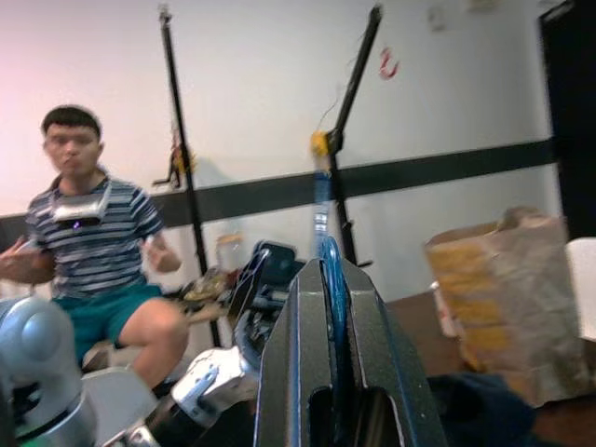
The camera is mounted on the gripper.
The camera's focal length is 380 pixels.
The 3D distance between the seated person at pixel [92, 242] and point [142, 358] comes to 384 mm.
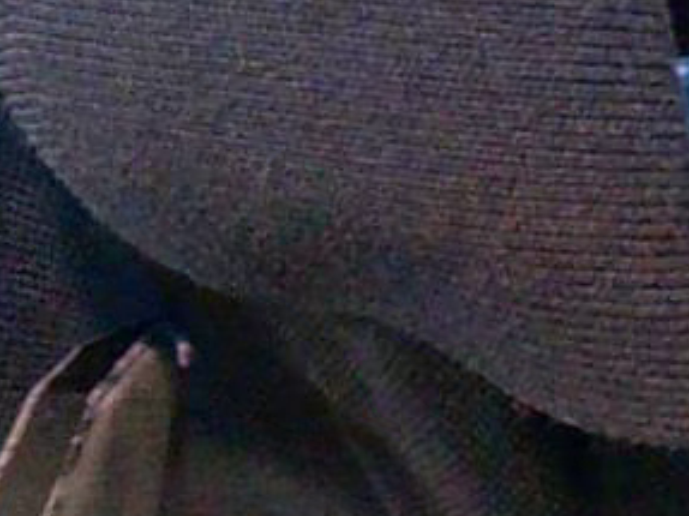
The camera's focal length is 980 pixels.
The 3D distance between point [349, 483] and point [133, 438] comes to 34 mm.
